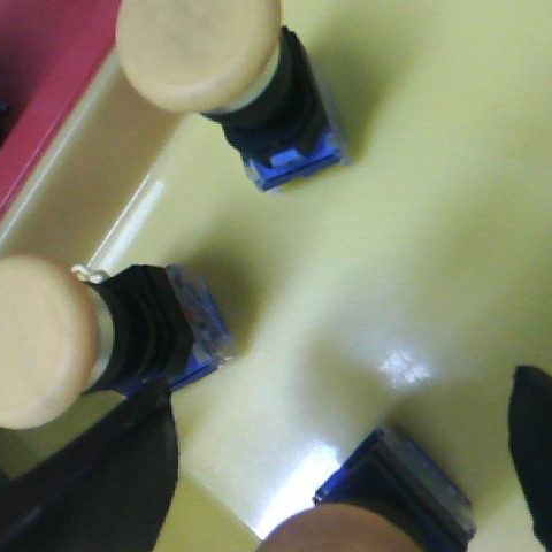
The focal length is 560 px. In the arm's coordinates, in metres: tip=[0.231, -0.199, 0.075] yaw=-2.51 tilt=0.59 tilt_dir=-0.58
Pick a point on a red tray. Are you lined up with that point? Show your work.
Red tray: at (30, 59)
Where the gripper would land: (399, 400)
Error right in the picture ≈ -0.140 m
Error up in the picture ≈ 0.135 m
Picture right, in the arm's axes = (cos(yaw), sin(yaw)) = (cos(-2.51), sin(-2.51)) = (-0.807, -0.590)
Picture up, in the arm's axes = (-sin(yaw), cos(yaw)) = (0.590, -0.807)
Move = error right × picture right + error up × picture up = -0.140 × (-0.807, -0.590) + 0.135 × (0.590, -0.807) = (0.193, -0.026) m
Goal = tip + move = (0.231, -0.199) + (0.193, -0.026) = (0.424, -0.225) m
Length of the move = √(0.193² + (-0.026)²) = 0.195 m
Lined up (within 0.02 m)? 0.195 ≥ 0.02, so no
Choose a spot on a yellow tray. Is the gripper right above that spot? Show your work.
Yellow tray: at (501, 173)
Where the gripper would land: (399, 400)
Error right in the picture ≈ 0.037 m
Error up in the picture ≈ 0.071 m
Picture right, in the arm's axes = (cos(yaw), sin(yaw)) = (cos(-2.51), sin(-2.51)) = (-0.807, -0.590)
Picture up, in the arm's axes = (-sin(yaw), cos(yaw)) = (0.590, -0.807)
Move = error right × picture right + error up × picture up = 0.037 × (-0.807, -0.590) + 0.071 × (0.590, -0.807) = (0.012, -0.079) m
Goal = tip + move = (0.231, -0.199) + (0.012, -0.079) = (0.243, -0.278) m
Length of the move = √(0.012² + (-0.079)²) = 0.080 m
Lined up (within 0.02 m)? 0.080 ≥ 0.02, so no
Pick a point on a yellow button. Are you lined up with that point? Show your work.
Yellow button: at (340, 533)
Where the gripper would land: (399, 400)
Error right in the picture ≈ 0.003 m
Error up in the picture ≈ -0.017 m
Picture right, in the arm's axes = (cos(yaw), sin(yaw)) = (cos(-2.51), sin(-2.51)) = (-0.807, -0.590)
Picture up, in the arm's axes = (-sin(yaw), cos(yaw)) = (0.590, -0.807)
Move = error right × picture right + error up × picture up = 0.003 × (-0.807, -0.590) + (-0.017) × (0.590, -0.807) = (-0.012, 0.012) m
Goal = tip + move = (0.231, -0.199) + (-0.012, 0.012) = (0.219, -0.187) m
Length of the move = √((-0.012)² + 0.012²) = 0.017 m
Lined up (within 0.02 m)? 0.017 < 0.02, so yes
